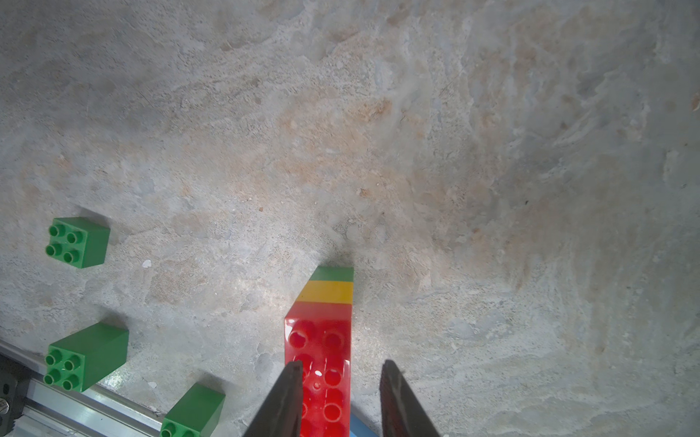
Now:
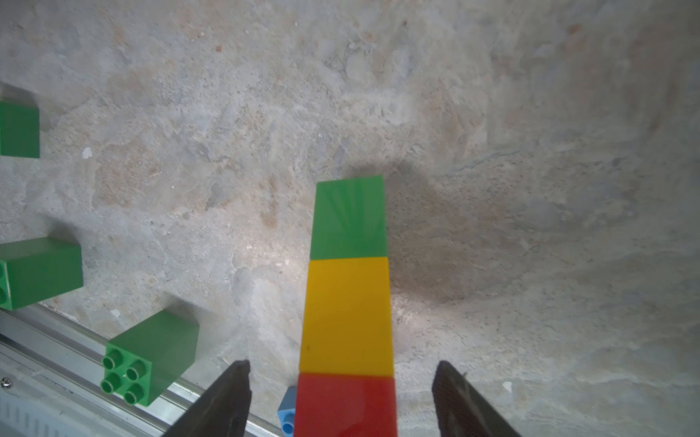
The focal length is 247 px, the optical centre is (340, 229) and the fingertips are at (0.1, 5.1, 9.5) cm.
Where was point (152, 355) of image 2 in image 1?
[198, 426]
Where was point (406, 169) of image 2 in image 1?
[382, 296]
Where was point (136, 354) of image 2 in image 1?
[186, 425]
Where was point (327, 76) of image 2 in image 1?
[334, 236]
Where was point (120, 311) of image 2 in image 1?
[156, 383]
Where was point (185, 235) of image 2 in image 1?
[221, 328]
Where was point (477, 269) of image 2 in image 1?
[426, 360]
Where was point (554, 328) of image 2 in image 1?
[473, 399]
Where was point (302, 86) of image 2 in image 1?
[317, 240]
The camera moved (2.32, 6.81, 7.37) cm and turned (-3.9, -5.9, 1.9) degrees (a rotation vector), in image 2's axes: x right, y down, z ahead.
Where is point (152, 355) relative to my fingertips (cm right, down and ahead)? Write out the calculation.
Match in image 1: (198, 426)
Lens distortion: small
Corrected for the turn = (198, 426) rotated by (3.9, 5.9, -1.9) degrees = (241, 395)
Shift in x = 241 - 152 = 89 px
Pixels from centre = 241 - 340 = -99 px
Depth = (focal length × move right - pixels from centre × move ahead) / shift = (247 × 2.32 - (-99) × 7.37) / 89 = (573.04 - (-729.63)) / 89 = 1302.67 / 89 = 14.6 cm
Right of the camera ≈ -11.1 cm
Down from the camera ≈ 6.9 cm
From the fingertips = (right, down, depth) - fingertips = (-11.1, 6.9, 14.6) - (0.1, 5.1, 9.5) = (-11.2, 1.8, 5.1) cm
Would the fingertips close on that exact spot? no
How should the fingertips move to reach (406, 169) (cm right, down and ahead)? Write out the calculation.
Match in image 1: (382, 296)
Lens distortion: small, but non-square pixels can throw off triangulation
Depth ≈ 13.5 cm
Right of the camera ≈ 3.6 cm
Down from the camera ≈ -3.1 cm
From the fingertips = (right, down, depth) - fingertips = (3.6, -3.1, 13.5) - (0.1, 5.1, 9.5) = (3.5, -8.2, 4.0) cm
Would the fingertips close on that exact spot? no
